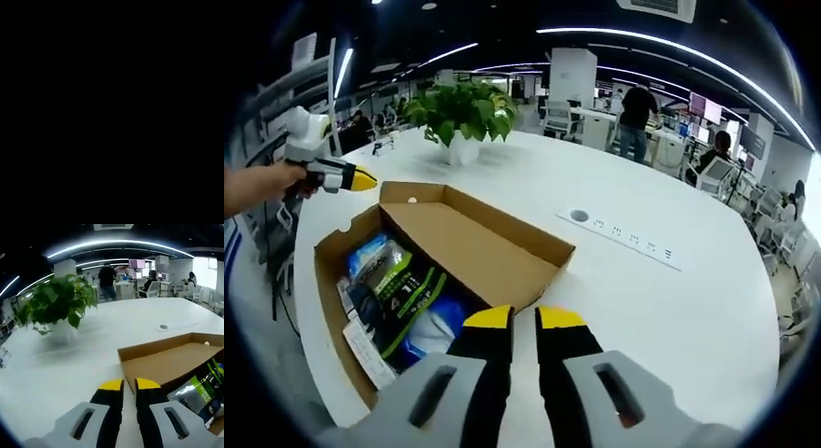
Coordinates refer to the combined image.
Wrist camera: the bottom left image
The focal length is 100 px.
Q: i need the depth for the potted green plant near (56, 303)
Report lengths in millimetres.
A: 299 mm
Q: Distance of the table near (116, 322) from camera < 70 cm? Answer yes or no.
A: yes
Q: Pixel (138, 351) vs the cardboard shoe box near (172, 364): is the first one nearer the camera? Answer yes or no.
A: no
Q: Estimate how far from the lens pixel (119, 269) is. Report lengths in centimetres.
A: 470.4 cm
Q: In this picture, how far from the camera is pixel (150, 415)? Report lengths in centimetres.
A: 4.4 cm
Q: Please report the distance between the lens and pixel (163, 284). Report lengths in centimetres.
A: 319.3 cm
